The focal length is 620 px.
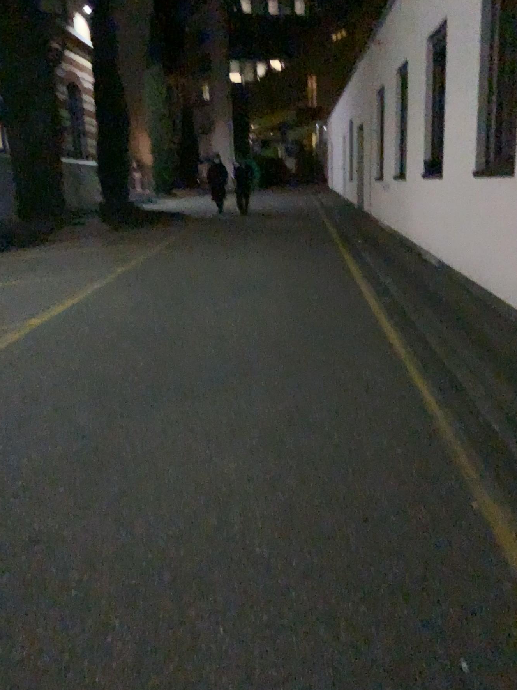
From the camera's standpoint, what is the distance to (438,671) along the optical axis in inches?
70.5

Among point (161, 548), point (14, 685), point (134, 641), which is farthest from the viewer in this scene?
point (161, 548)

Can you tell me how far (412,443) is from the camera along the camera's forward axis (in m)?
3.28

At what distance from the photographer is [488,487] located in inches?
111

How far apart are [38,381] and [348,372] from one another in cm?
218

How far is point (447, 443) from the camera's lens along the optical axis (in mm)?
3267

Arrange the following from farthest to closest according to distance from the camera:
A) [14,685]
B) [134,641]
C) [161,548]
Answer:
[161,548] → [134,641] → [14,685]

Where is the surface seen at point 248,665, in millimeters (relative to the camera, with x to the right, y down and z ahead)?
(-28, 934, 1818)

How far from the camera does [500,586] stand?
216 cm

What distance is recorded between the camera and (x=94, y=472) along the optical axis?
119 inches

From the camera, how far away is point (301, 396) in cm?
398

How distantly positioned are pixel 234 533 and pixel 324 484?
1.87 ft

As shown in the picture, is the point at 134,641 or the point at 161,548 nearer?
the point at 134,641

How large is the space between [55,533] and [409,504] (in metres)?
1.48

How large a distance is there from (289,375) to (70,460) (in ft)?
5.68

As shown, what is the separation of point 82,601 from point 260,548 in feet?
2.21

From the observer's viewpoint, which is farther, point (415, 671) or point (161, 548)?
point (161, 548)

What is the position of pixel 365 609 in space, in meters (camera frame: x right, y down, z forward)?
(0.35, 0.87, 2.05)

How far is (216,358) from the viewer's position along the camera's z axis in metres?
4.78

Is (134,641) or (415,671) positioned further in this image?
(134,641)

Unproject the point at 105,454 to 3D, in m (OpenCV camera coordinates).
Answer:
(-0.79, 0.57, 3.20)

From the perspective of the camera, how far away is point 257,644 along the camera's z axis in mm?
1899

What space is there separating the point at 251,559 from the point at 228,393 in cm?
181
